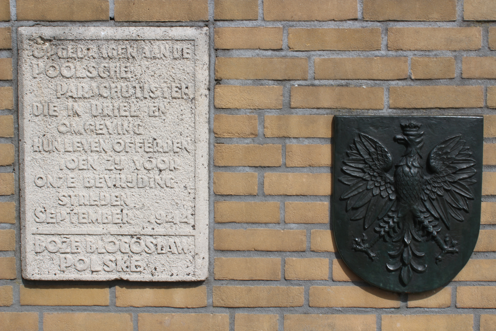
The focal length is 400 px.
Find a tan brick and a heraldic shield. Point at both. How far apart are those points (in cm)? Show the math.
Tan brick: at (433, 39), depth ≈ 89.5 cm
Heraldic shield: at (407, 197), depth ≈ 88.6 cm
Gap across the image ≈ 35.8 cm
Depth gap = 89.5 - 88.6 = 0.9 cm
Straight-line distance = √(gap across the image² + depth gap²) = √(35.8² + 0.9²) = 35.8 cm
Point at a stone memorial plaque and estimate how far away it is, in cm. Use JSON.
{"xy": [113, 154], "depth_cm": 89.2}
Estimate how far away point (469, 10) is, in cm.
89.3
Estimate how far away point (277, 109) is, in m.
0.905
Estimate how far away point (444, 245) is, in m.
0.899
